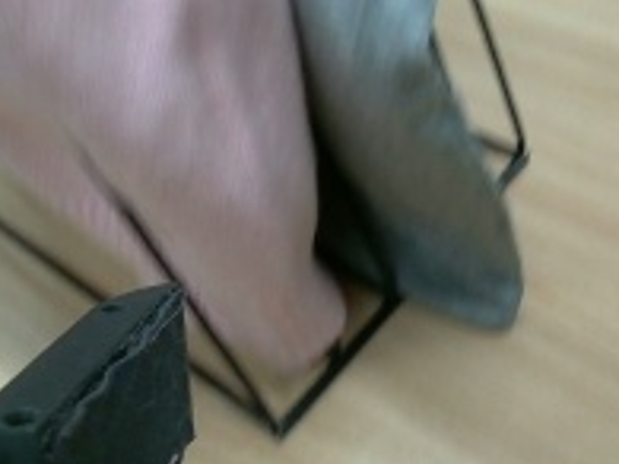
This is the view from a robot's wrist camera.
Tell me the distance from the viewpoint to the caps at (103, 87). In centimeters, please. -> 16.3 cm
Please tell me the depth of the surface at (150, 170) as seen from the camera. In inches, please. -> 6.7 in
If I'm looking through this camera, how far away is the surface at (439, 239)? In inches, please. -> 8.6 in
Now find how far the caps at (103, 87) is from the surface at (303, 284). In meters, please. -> 0.078 m
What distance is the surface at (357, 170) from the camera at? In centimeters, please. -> 20.4 cm
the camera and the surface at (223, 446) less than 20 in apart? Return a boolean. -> true
